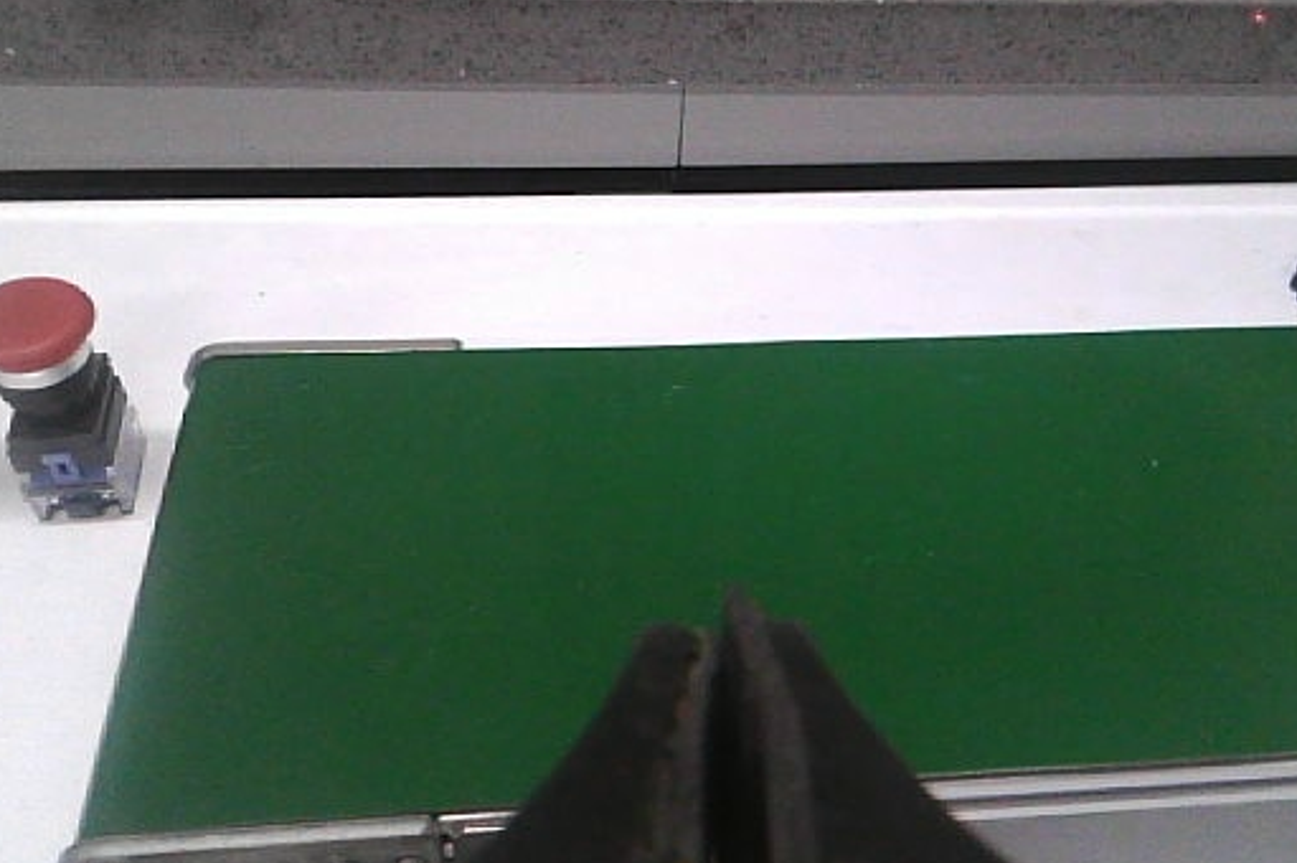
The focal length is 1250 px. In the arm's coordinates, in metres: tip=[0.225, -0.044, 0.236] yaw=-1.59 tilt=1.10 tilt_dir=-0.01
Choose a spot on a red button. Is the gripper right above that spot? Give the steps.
Red button: at (29, 323)
Where the gripper would land: below the picture
Offset right in the picture: about -0.195 m
Offset up in the picture: about 0.214 m
Picture right, in the arm's axes = (cos(yaw), sin(yaw)) = (cos(-1.59), sin(-1.59)) = (-0.019, -1.000)
Picture up, in the arm's axes = (-sin(yaw), cos(yaw)) = (1.000, -0.019)
Move = offset right * picture right + offset up * picture up = -0.195 * (-0.019, -1.000) + 0.214 * (1.000, -0.019) = (0.218, 0.191) m
Target = tip + move = (0.225, -0.044) + (0.218, 0.191) = (0.443, 0.147) m
Distance to move = sqrt(0.218^2 + 0.191^2) = 0.290 m
Lined up (within 0.02 m)? 0.290 >= 0.02, so no
